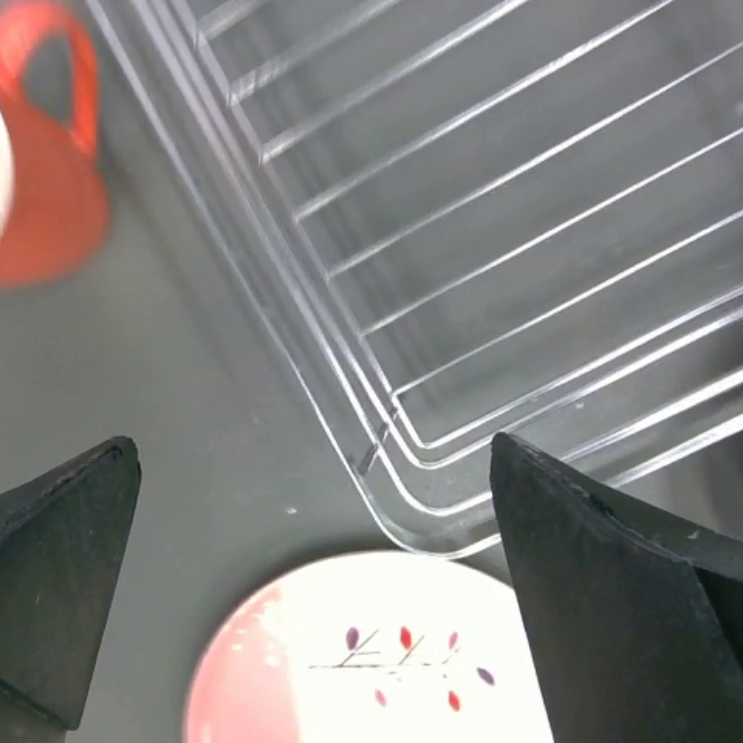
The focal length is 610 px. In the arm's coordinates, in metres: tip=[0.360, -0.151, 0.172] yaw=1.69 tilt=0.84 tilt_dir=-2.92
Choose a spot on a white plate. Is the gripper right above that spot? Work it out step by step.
White plate: pixel (373, 646)
Spot straight below the gripper: (351, 400)
Error right in the picture ≈ 0.011 m
Error up in the picture ≈ -0.123 m
Picture right, in the arm's axes = (cos(yaw), sin(yaw)) = (cos(1.69), sin(1.69)) = (-0.119, 0.993)
Picture up, in the arm's axes = (-sin(yaw), cos(yaw)) = (-0.993, -0.119)
Move = error right × picture right + error up × picture up = 0.011 × (-0.119, 0.993) + (-0.123) × (-0.993, -0.119) = (0.121, 0.026) m
New position = tip + move = (0.360, -0.151) + (0.121, 0.026) = (0.481, -0.125) m
Length of the move = √(0.121² + 0.026²) = 0.124 m
Lined up (within 0.02 m)? 0.124 ≥ 0.02, so no
